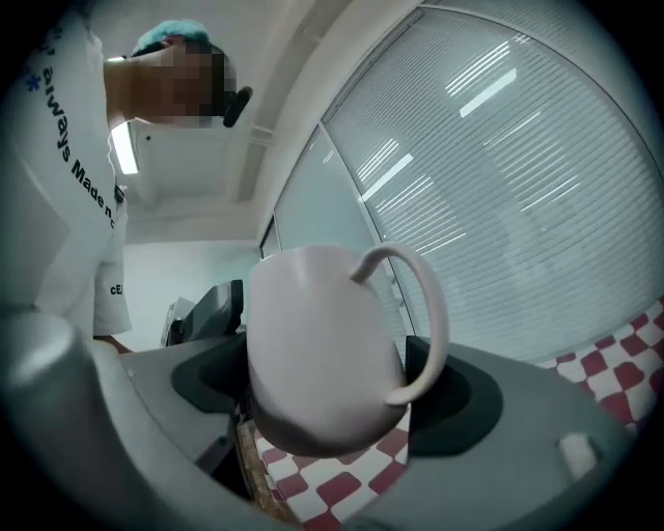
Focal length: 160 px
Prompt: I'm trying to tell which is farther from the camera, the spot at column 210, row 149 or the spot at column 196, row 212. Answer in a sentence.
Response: Of the spot at column 210, row 149 and the spot at column 196, row 212, the more remote from the camera is the spot at column 196, row 212.

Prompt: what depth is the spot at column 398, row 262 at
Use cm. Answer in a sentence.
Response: The depth at the spot at column 398, row 262 is 61.3 cm.

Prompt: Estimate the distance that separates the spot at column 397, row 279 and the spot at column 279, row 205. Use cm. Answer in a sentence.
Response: Measured in 3D, the distance from the spot at column 397, row 279 to the spot at column 279, row 205 is 149.4 cm.

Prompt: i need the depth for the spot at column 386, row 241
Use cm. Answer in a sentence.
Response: The spot at column 386, row 241 has a depth from the camera of 65.5 cm.

